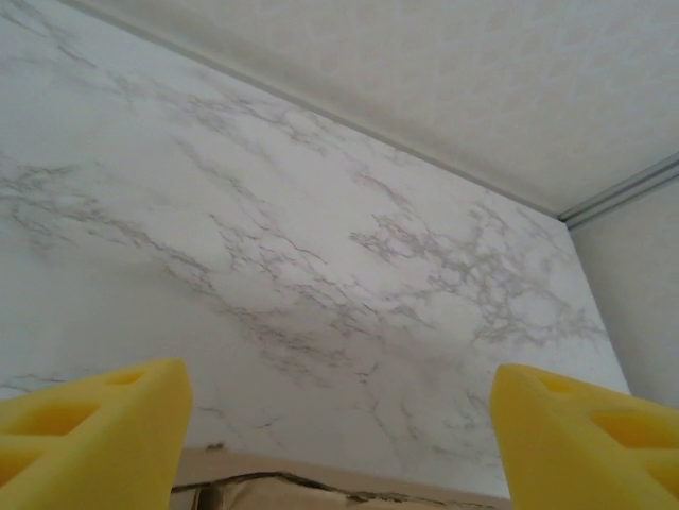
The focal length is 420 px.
The plain brown cardboard paper box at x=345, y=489 is the target. How far do I shift sideways and vertically to align? Give it in cm.
Answer: Right: 0.2 cm and down: 25.1 cm
How far back from the lens is the plain brown cardboard paper box? Give it in cm.
Answer: 32.7 cm
